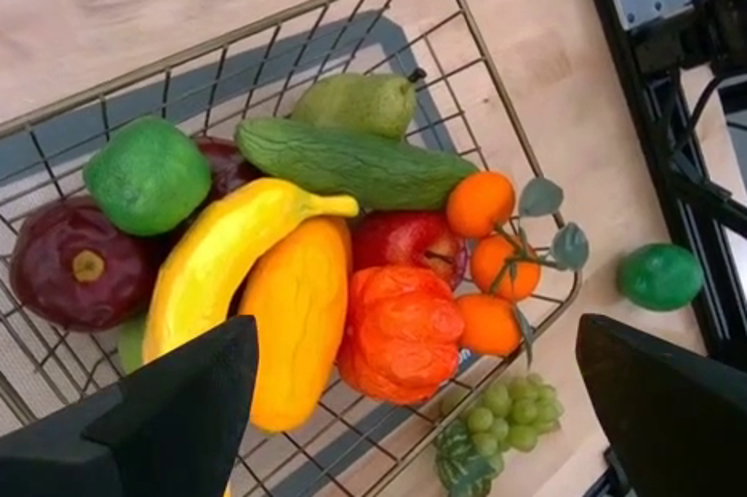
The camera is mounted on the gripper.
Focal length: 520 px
### Tell me if the orange fruit @ (480, 203) would slide into a 3 inches opening without touching the sides. Answer in JSON.
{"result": true}

### how wide would u say the cucumber is
Report lengths in inches. Answer in JSON.
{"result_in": 1.4}

### For the log: distance between the green ball @ (661, 269) and the basket @ (391, 26)? Report lengths in inches. Answer in JSON.
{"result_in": 13.4}

### How much distance separates the camera from the basket? Report lengths in inches. Answer in JSON.
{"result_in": 16.2}

### Who's closer to the camera, the green ball @ (661, 269) or the orange fruit @ (480, 203)? Answer in JSON.
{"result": "orange fruit"}

